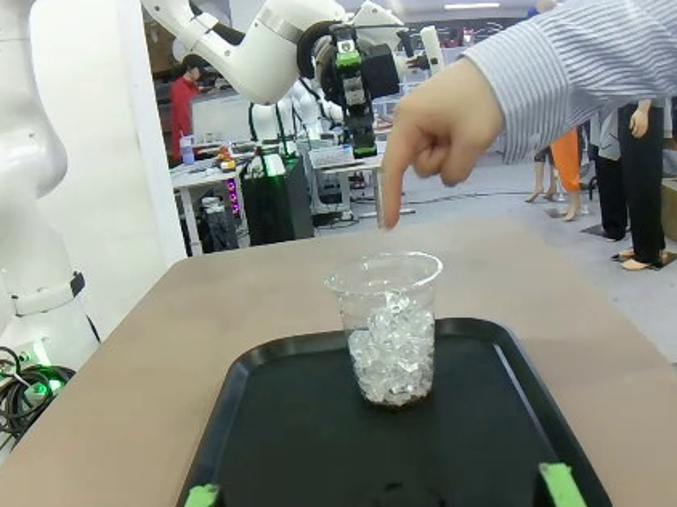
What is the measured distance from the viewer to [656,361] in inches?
16.66

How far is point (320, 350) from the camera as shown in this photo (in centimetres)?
54.8

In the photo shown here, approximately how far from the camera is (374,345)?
41.6 cm

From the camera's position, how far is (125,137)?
1810mm

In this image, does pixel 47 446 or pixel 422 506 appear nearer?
pixel 422 506

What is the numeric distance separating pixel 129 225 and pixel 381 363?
165.7 cm

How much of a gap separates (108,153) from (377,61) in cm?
144.5

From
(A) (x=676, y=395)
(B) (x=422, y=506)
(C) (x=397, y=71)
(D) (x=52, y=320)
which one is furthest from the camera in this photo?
(D) (x=52, y=320)

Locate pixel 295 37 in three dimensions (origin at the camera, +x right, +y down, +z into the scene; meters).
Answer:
(-0.055, -0.287, 0.741)

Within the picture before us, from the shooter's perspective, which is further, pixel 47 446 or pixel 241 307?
pixel 241 307

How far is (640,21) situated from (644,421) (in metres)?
0.290

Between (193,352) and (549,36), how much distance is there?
458mm

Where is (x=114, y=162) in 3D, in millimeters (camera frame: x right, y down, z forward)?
(-736, -310, 1829)

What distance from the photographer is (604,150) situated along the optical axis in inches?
129.60

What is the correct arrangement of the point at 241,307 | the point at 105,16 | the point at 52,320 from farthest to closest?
the point at 105,16 → the point at 52,320 → the point at 241,307

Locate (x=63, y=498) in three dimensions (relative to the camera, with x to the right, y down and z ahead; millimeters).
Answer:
(-203, 176, 370)

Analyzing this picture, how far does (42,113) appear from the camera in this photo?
0.788 metres

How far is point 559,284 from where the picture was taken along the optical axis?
613 mm

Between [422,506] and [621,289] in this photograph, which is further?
[621,289]

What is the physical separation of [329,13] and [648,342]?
0.555 m

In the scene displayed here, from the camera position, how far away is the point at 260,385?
50.2cm

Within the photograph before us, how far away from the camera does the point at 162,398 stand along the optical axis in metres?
0.506
